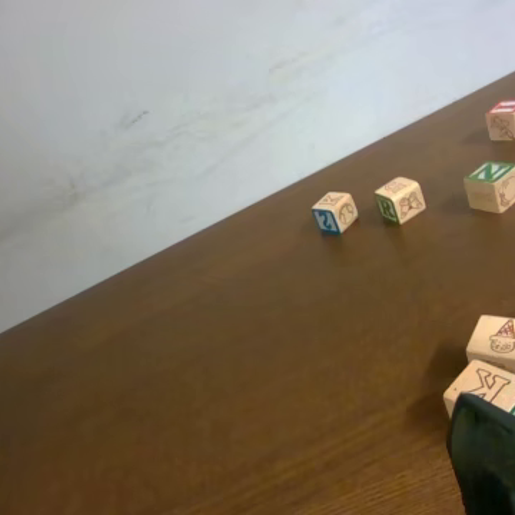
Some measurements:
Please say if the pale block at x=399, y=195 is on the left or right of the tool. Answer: right
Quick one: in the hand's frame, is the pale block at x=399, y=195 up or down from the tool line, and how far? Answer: down: 6.2 cm
